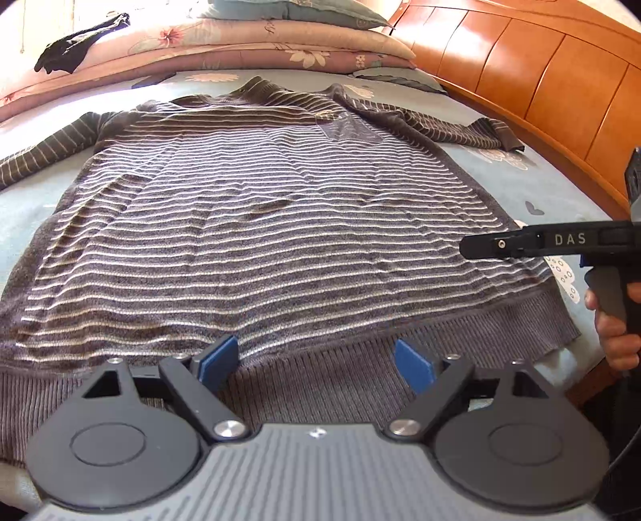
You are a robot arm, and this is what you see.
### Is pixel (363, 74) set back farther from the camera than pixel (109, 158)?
Yes

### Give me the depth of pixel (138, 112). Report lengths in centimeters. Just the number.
32.3

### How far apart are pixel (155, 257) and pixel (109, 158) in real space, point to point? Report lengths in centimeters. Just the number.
19.0

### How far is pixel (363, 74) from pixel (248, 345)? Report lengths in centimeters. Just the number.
109.5

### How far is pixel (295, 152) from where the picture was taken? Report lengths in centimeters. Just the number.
34.4

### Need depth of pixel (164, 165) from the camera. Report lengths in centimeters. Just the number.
28.2

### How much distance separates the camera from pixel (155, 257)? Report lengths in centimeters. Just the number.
18.9

